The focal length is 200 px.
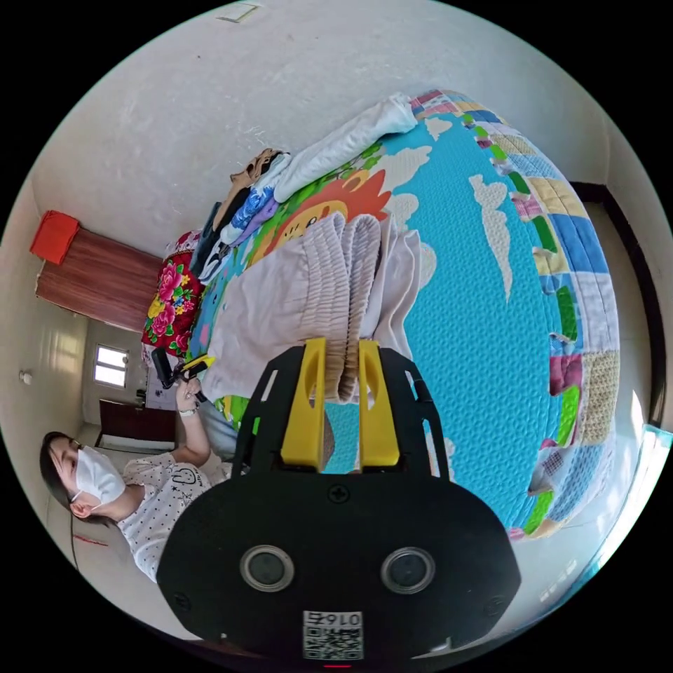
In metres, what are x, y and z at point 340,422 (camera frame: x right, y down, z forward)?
(0.001, 0.112, 0.269)

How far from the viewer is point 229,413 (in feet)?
1.764

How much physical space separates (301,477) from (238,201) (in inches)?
39.20

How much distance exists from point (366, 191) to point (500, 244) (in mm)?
314

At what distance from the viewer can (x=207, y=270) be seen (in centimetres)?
109.6

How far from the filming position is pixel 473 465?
0.148 meters

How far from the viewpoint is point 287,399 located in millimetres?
78

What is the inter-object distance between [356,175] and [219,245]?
0.966 m

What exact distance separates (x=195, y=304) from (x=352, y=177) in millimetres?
1427

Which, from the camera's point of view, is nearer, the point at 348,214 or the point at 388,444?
the point at 388,444

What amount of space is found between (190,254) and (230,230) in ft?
2.622

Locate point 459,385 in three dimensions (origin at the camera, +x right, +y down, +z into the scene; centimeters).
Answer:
(12.4, 4.4, 18.0)

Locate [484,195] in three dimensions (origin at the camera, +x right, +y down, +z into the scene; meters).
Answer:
(0.204, -0.208, 0.186)

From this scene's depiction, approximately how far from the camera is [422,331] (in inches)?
8.70

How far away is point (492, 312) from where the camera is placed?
0.171 metres

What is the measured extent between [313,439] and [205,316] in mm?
1322

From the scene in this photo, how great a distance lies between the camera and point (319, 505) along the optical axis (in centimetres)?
4.2

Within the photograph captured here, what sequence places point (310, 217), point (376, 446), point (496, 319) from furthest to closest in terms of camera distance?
point (310, 217), point (496, 319), point (376, 446)

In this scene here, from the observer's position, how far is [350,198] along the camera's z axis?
1.264 ft

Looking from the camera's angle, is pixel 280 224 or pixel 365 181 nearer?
pixel 365 181

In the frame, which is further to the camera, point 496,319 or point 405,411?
point 496,319

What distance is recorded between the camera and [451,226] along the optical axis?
0.218m

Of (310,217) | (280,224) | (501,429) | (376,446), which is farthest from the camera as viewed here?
(280,224)
